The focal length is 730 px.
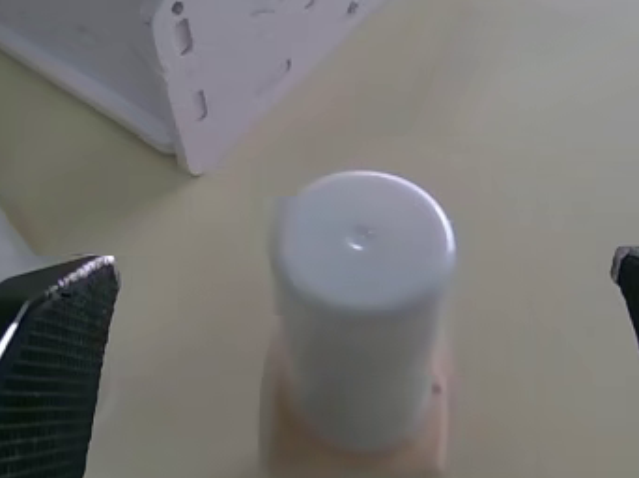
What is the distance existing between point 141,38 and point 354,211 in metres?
0.13

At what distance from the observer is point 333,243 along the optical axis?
95 millimetres

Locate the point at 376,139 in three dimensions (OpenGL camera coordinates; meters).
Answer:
(0.019, 0.034, -0.250)

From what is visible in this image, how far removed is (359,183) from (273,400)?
0.159ft

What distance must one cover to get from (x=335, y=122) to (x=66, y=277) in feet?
0.58

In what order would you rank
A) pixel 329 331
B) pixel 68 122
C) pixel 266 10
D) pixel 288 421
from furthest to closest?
pixel 68 122 > pixel 266 10 > pixel 288 421 > pixel 329 331

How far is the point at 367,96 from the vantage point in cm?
26.1

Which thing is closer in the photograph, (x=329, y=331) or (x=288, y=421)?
(x=329, y=331)

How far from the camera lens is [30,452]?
2.80 inches

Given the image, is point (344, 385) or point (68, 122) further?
point (68, 122)

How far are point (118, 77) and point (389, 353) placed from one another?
164mm

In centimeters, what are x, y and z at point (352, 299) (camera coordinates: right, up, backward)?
(0.4, -0.7, -9.1)

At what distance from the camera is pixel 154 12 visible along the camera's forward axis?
183 mm

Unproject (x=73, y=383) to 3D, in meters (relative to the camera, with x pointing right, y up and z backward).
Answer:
(-0.028, -0.017, -0.084)

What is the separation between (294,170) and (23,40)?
0.362ft

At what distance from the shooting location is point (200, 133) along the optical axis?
226 mm

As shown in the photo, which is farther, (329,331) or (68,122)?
(68,122)

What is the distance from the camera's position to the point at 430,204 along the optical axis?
0.320ft

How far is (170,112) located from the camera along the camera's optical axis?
0.692 feet

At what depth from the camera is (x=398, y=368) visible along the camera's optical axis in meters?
0.10

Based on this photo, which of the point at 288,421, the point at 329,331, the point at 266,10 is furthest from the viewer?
the point at 266,10

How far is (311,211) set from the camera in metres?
0.10

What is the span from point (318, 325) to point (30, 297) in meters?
0.04
